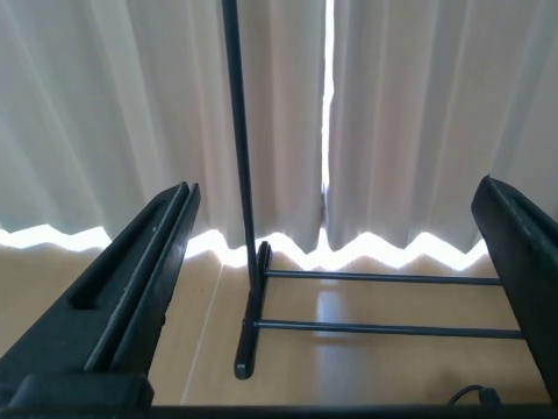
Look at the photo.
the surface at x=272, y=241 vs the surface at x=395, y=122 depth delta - 27.1 cm
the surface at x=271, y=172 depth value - 99.4 cm
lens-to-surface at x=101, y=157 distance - 100.0 cm
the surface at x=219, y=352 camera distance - 86.3 cm
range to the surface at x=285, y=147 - 93.7 cm
